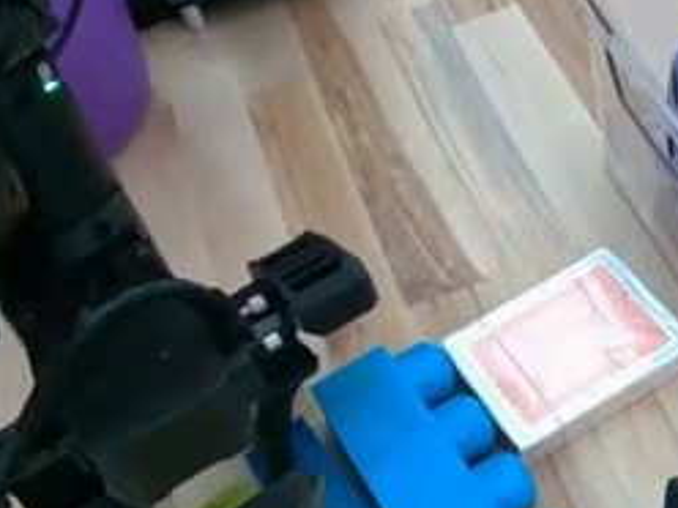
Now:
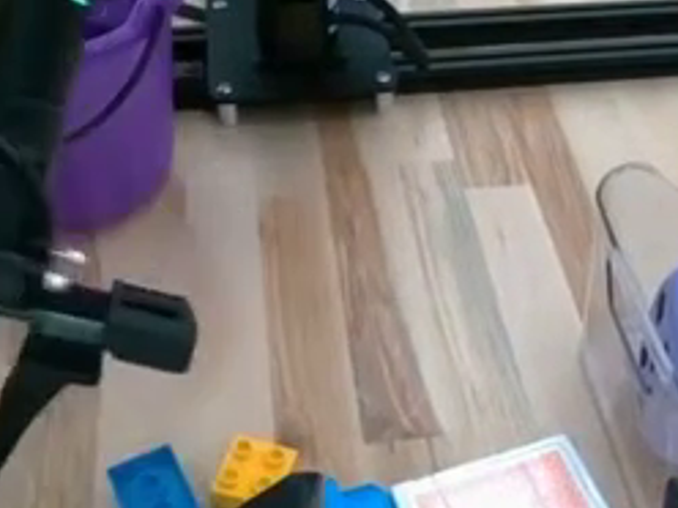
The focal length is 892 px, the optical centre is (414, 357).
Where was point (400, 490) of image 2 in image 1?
[452, 342]
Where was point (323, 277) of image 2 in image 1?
[327, 154]
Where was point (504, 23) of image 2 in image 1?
out of view
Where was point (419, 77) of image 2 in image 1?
out of view
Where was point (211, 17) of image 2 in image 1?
out of view
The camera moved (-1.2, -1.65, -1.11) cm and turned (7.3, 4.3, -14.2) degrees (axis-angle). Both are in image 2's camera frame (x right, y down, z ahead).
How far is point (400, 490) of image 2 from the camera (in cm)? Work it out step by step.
In image 1: (452, 342)
Lens distortion: small
Without the rotation = (452, 342) rotated by (-7.3, -4.3, 14.2) degrees = (374, 456)
Shift in y = 456 - 490 = -34 px
Pixels from centre = 456 - 357 = 99 px
Depth = (focal length · move down - pixels from centre · move ahead) / shift = (892 · (-1.65) - 99 · (-1.11)) / (-34) = (-1471.8 - (-109.89)) / (-34) = -1361.91 / (-34) = 40.1 cm
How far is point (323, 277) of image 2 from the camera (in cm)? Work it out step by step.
In image 1: (327, 154)
Lens distortion: small
Without the rotation = (327, 154) rotated by (-7.3, -4.3, 14.2) degrees = (300, 246)
Shift in y = 246 - 277 = -31 px
Pixels from centre = 246 - 357 = -111 px
Depth = (focal length · move down - pixels from centre · move ahead) / shift = (892 · (-1.65) - (-111) · (-1.11)) / (-31) = (-1471.8 - 123.21) / (-31) = -1595.01 / (-31) = 51.5 cm
